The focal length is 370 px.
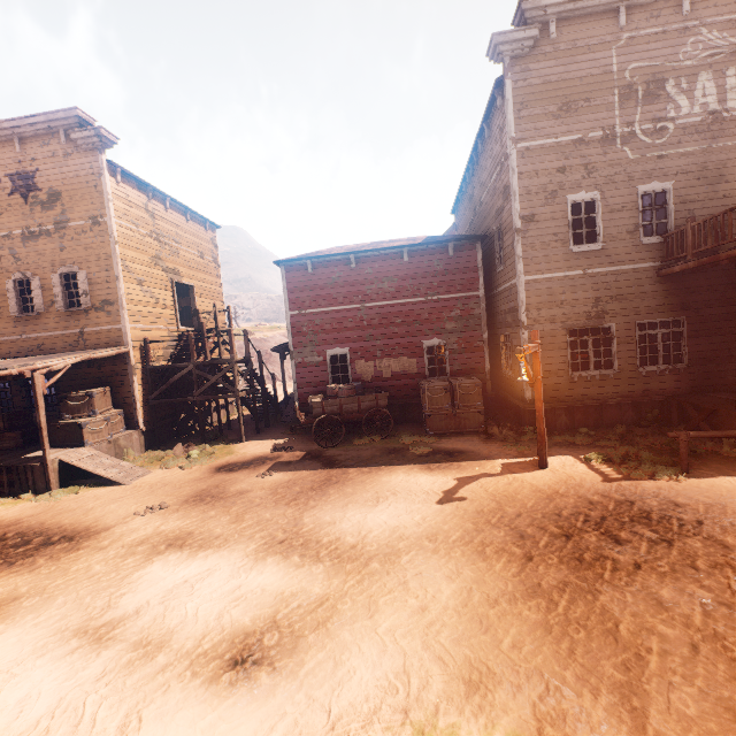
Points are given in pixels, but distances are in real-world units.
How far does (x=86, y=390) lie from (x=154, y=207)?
28.3 feet

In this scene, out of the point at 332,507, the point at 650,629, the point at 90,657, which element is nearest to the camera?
the point at 650,629

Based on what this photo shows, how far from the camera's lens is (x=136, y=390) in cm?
1426

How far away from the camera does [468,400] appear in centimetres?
1285

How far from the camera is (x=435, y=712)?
3.42 metres

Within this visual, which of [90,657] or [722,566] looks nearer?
[90,657]

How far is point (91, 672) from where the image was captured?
4238 mm

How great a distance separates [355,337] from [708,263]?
10.9m

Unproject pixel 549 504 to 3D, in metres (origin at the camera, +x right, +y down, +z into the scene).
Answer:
(3.55, 2.67, 7.22)

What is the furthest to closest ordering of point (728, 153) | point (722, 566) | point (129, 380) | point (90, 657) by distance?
point (129, 380) > point (728, 153) > point (722, 566) > point (90, 657)

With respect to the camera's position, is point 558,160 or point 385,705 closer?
point 385,705

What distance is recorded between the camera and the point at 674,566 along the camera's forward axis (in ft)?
16.8

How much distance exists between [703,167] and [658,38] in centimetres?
392

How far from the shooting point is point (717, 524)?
19.7ft

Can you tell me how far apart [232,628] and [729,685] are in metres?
5.26

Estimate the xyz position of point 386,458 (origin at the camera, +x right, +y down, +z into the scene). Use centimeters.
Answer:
(57, 270, 1102)

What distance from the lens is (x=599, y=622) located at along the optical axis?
4270 mm

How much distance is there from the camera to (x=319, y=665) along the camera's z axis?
4051mm

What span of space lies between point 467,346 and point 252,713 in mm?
12945

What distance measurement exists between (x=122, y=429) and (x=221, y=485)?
668 cm

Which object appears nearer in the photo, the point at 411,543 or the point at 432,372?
the point at 411,543

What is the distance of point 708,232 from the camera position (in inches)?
365

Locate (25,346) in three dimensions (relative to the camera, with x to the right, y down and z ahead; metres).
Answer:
(-13.55, -0.84, 14.58)
